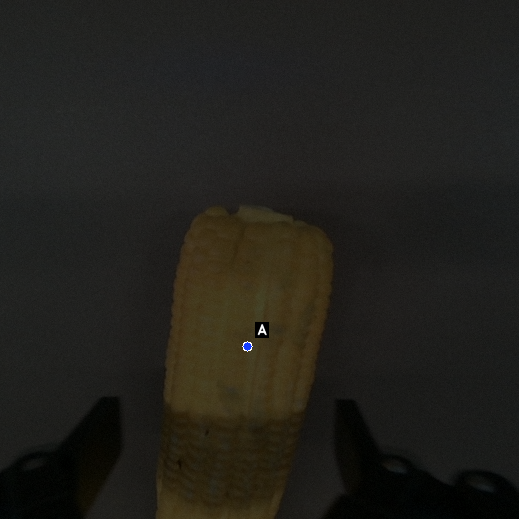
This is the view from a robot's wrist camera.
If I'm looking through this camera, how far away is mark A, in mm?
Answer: approx. 123 millimeters
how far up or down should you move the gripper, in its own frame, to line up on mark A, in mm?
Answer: 39 millimeters up
